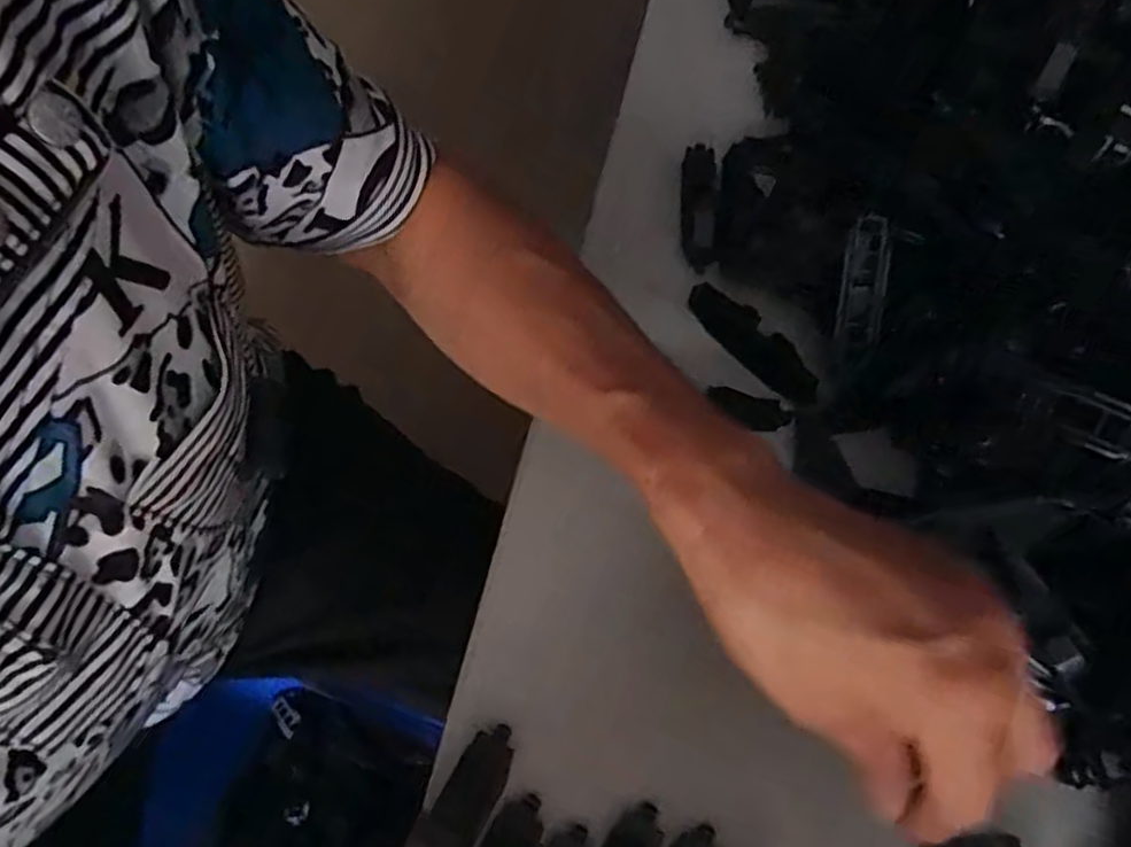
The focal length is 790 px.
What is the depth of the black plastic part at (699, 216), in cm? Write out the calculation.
Edges: (699, 143), (699, 274)
Physical size ≈ 7.1 cm
Size in the image = 274 - 143 = 131 px
Depth = focal length × physical size / size in the image = 790 × 7.1 / 131 = 42.8 cm
